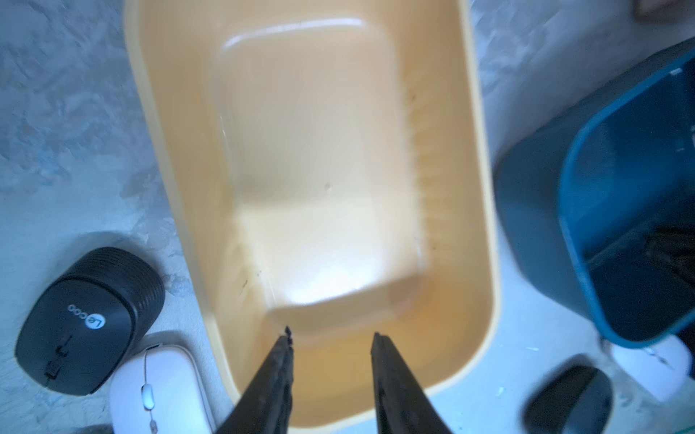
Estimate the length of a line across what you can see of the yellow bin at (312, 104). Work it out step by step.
True size ≈ 16.1 cm
Opposite edges: (176, 221), (490, 182)
Apparent size = √((490 − 176)² + (221 − 182)²) = 316 px
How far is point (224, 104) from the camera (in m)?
0.161
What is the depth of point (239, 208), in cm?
17.1
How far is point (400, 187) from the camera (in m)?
0.192
